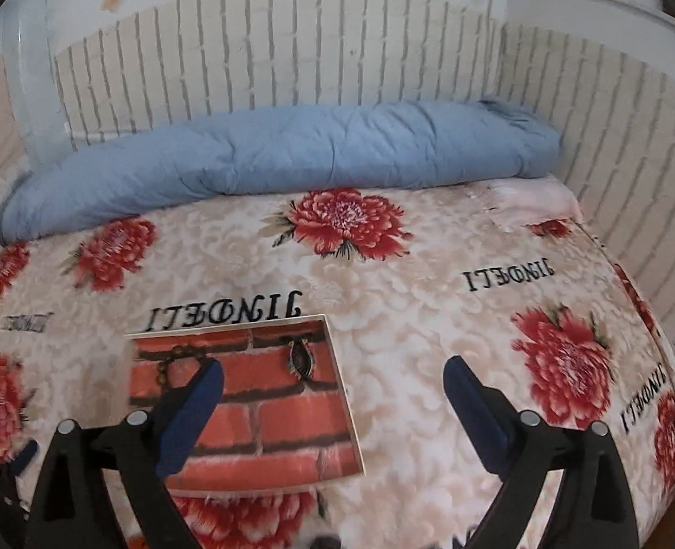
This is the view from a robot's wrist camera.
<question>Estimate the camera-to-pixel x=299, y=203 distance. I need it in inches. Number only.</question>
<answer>26.4</answer>
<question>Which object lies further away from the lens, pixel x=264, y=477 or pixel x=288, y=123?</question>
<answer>pixel x=288, y=123</answer>
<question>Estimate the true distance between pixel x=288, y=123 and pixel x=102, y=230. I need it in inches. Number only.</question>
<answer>23.7</answer>
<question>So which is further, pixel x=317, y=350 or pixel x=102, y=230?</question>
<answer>pixel x=102, y=230</answer>
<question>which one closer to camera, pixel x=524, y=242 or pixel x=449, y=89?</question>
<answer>pixel x=524, y=242</answer>
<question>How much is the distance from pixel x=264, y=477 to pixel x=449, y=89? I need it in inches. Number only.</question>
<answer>52.5</answer>
